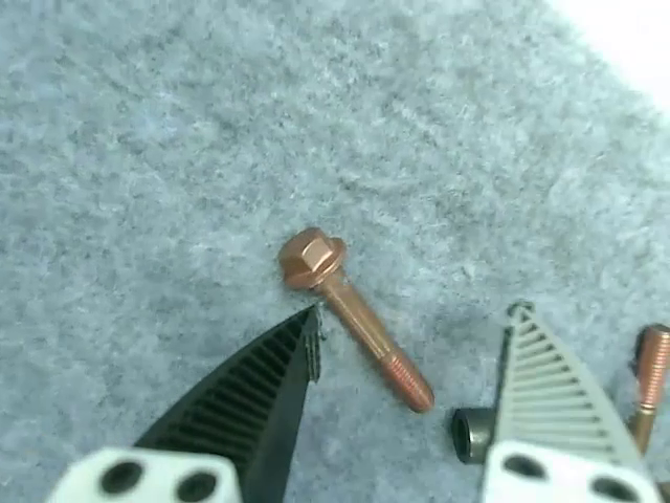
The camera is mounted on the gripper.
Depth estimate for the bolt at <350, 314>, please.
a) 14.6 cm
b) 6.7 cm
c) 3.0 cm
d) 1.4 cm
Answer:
a
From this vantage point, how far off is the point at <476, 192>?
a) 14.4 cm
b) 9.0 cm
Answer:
a
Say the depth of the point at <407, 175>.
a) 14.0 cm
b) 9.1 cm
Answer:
a
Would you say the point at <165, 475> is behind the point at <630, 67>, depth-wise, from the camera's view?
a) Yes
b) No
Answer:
b
